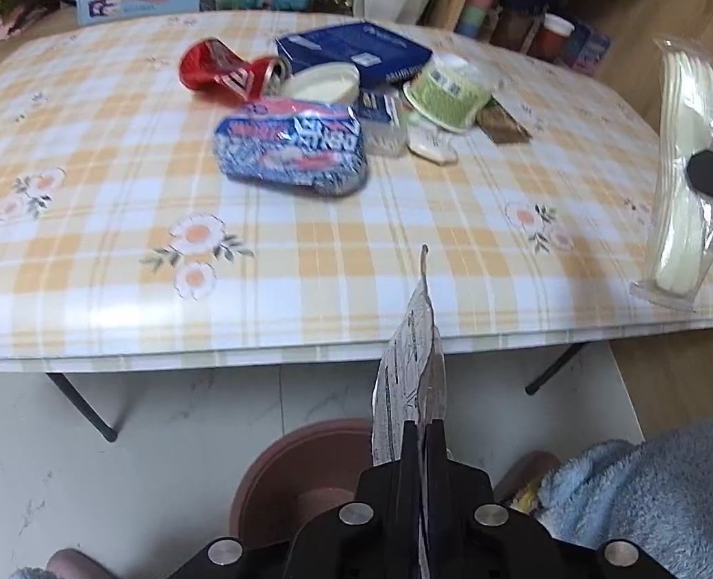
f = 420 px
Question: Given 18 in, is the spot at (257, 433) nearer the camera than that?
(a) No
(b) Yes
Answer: (a) No

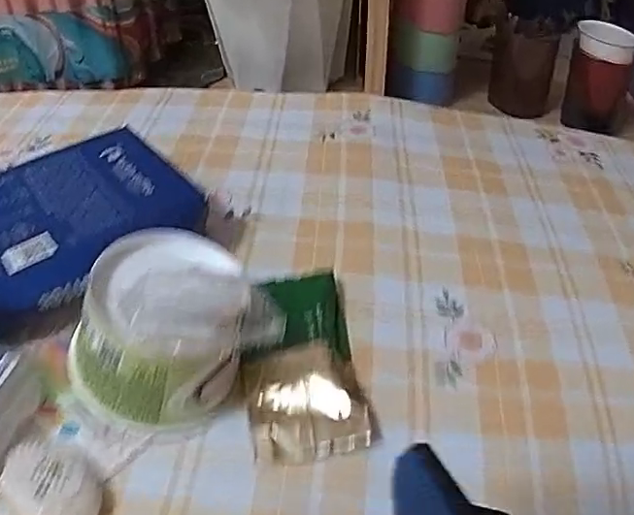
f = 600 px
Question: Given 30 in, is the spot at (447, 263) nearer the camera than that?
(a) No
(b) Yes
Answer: (b) Yes

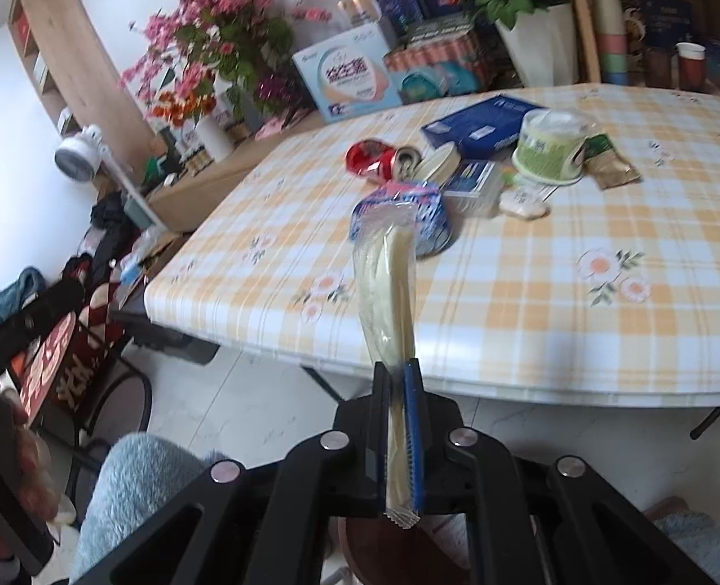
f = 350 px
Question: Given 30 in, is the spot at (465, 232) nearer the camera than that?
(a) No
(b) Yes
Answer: (b) Yes

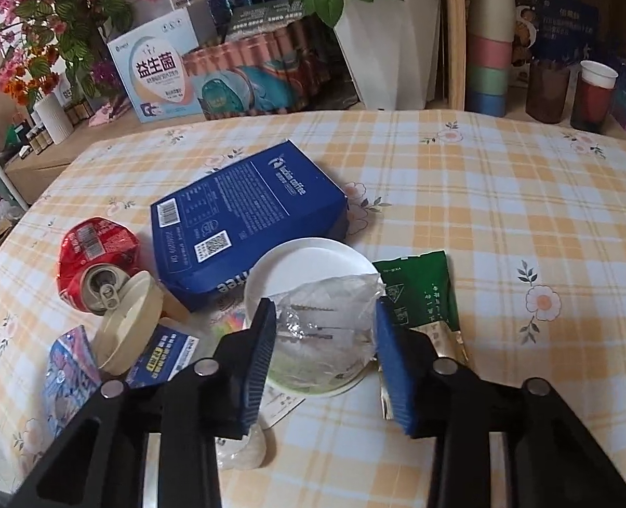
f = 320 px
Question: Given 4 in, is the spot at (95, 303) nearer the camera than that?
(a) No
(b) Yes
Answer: (a) No

